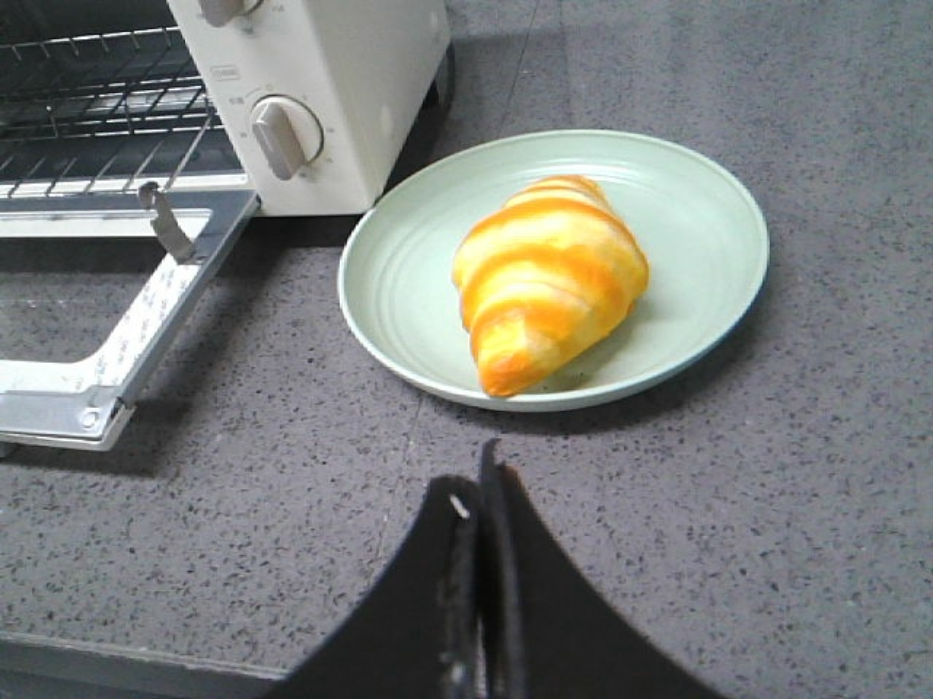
Fingertips to the plate located at (700, 235): how far? In m, please.
Answer: 0.268
